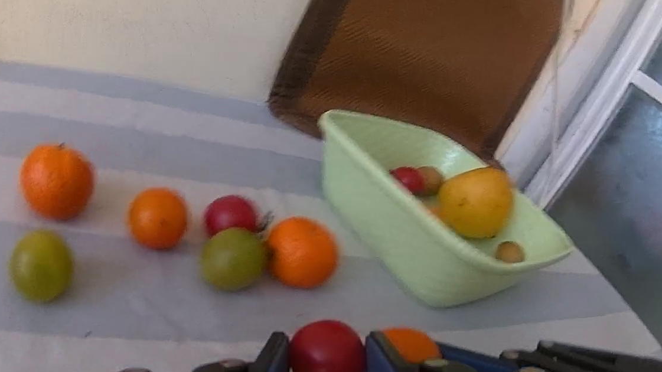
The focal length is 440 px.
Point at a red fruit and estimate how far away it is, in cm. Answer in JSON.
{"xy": [328, 352], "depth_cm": 14.0}
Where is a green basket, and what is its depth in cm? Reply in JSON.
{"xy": [442, 267], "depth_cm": 23.7}
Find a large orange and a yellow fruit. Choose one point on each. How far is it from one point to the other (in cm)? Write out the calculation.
Large orange: pixel (305, 251), depth: about 21.3 cm
Yellow fruit: pixel (475, 201), depth: about 32.2 cm
Offset across the image: about 12.7 cm
Depth offset = 32.2 - 21.3 = 10.9 cm
Distance = sqrt(offset across the image^2 + depth offset^2) = sqrt(12.7^2 + 10.9^2) = 16.7 cm
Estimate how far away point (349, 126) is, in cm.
32.9
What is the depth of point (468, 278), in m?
0.234
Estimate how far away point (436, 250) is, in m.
0.235
